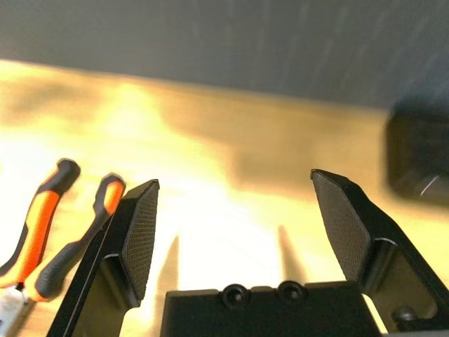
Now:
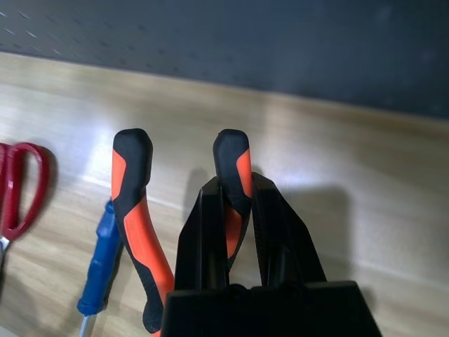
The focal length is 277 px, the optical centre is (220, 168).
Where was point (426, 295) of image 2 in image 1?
[240, 205]
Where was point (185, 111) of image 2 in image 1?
[55, 84]
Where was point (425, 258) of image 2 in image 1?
[239, 181]
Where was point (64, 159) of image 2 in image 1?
out of view
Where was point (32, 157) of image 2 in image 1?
out of view
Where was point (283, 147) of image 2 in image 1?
[139, 111]
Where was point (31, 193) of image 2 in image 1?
out of view
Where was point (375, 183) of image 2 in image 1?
[206, 135]
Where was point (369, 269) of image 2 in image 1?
[202, 193]
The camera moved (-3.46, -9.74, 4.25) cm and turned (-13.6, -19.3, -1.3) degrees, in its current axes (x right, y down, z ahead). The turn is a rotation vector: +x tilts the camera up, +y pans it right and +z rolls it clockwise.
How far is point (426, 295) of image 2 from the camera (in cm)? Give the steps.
Match in image 1: (240, 205)
Lens distortion: small
Corrected for the turn = (240, 205) rotated by (13.6, 19.3, 1.3) degrees = (340, 140)
Parallax in y = 140 − 295 = -155 px
Pixels from centre = 140 − 168 = -28 px
Depth = (focal length × move down − pixels from centre × move ahead) ÷ parallax = (277 × (-9.74) − (-28) × 4.25) ÷ (-155) = (-2697.98 − (-119)) ÷ (-155) = -2578.98 ÷ (-155) = 16.6 cm
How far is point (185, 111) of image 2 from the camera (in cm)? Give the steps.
Match in image 1: (55, 84)
Lens distortion: small
Corrected for the turn = (55, 84) rotated by (13.6, 19.3, 1.3) degrees = (157, 19)
Parallax in y = 19 − 111 = -92 px
Pixels from centre = 19 − 168 = -149 px
Depth = (focal length × move down − pixels from centre × move ahead) ÷ parallax = (277 × (-9.74) − (-149) × 4.25) ÷ (-92) = (-2697.98 − (-633.25)) ÷ (-92) = -2064.73 ÷ (-92) = 22.4 cm
